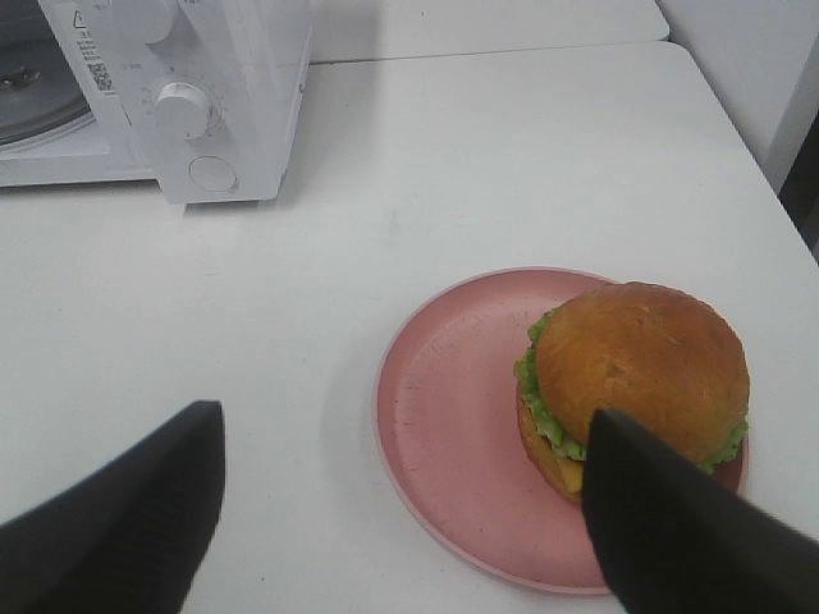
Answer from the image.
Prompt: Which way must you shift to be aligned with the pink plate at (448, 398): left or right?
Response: right

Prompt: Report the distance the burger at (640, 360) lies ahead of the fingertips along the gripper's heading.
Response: approximately 14.2 cm

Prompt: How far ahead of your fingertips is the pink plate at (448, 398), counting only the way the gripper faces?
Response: approximately 22.8 cm

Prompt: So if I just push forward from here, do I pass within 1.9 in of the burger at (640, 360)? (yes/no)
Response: no

